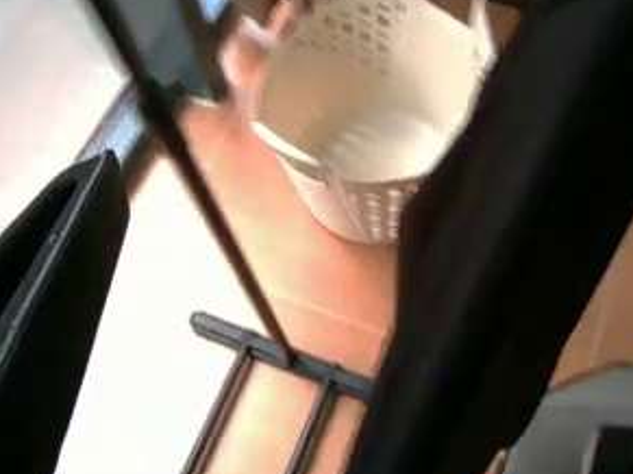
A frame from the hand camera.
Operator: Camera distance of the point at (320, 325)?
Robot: The camera is 4.3 feet from the point at (320, 325).
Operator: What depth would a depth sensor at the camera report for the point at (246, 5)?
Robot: Around 4.8 feet.
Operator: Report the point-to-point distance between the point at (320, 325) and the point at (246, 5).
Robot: 2.3 feet or so.
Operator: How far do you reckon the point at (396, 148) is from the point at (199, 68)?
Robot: My estimate is 1.5 feet.
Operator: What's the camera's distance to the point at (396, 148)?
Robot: It's about 4.4 feet away.
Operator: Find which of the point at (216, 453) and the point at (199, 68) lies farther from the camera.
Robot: That's the point at (199, 68).
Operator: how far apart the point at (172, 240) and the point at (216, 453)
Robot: It's about 1.4 feet.
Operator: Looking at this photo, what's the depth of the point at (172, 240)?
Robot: Close to 4.6 feet.
